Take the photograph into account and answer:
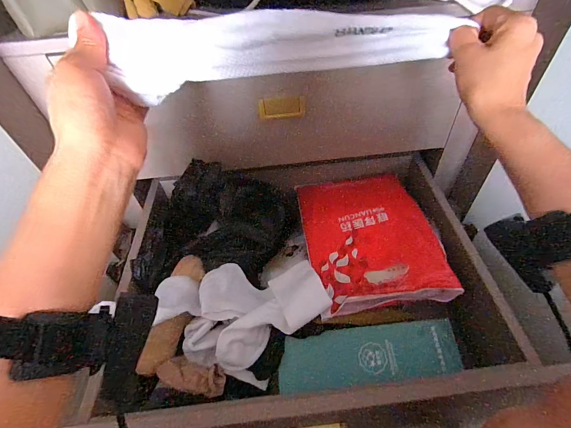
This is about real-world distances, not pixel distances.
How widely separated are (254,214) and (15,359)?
0.431 m

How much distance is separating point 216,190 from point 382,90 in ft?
1.131

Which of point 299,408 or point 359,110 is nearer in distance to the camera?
point 299,408

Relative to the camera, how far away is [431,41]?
0.923 feet

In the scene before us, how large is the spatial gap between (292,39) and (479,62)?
16.1cm

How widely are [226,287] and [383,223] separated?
0.982 feet

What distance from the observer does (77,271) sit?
20.5 centimetres

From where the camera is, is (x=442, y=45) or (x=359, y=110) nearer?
(x=442, y=45)

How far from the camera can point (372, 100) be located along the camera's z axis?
54.4 centimetres

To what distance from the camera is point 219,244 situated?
1.887 ft

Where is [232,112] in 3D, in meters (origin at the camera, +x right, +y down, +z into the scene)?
(-0.090, -0.175, 0.530)

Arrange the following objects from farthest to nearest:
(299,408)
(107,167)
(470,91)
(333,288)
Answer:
1. (333,288)
2. (299,408)
3. (470,91)
4. (107,167)

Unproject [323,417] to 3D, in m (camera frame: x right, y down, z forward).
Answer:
(0.050, 0.267, 0.402)

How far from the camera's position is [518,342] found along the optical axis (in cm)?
38.5

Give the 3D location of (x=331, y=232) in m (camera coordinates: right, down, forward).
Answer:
(0.085, 0.034, 0.561)

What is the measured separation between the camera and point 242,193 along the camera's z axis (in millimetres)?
581

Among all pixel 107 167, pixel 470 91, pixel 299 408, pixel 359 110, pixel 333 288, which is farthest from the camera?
pixel 359 110

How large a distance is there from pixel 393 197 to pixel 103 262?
19.49 inches

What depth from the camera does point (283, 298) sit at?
1.579ft

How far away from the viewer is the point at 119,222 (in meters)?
0.229

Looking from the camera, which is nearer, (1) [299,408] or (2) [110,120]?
(2) [110,120]

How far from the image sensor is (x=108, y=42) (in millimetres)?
238

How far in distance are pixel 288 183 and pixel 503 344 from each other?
0.421 m
